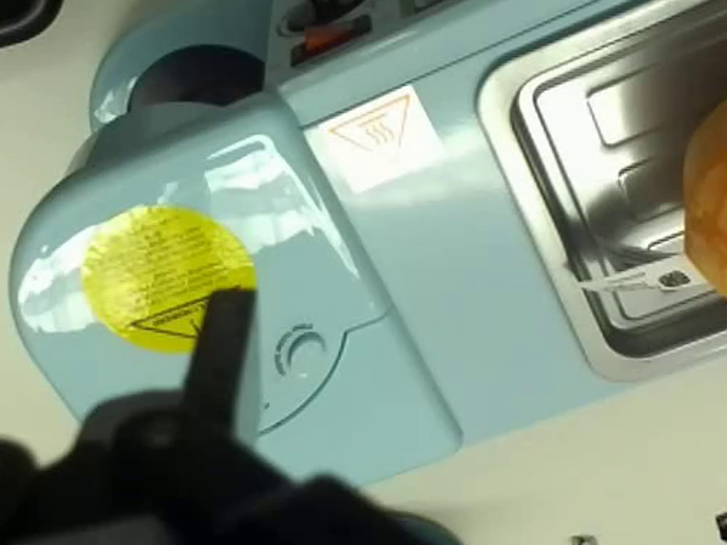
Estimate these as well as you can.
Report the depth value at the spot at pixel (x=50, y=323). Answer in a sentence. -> Its depth is about 40.0 centimetres.
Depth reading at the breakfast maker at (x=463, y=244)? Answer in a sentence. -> It's about 39.0 centimetres away.
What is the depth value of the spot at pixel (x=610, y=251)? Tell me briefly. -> Roughly 39.4 centimetres from the viewpoint.
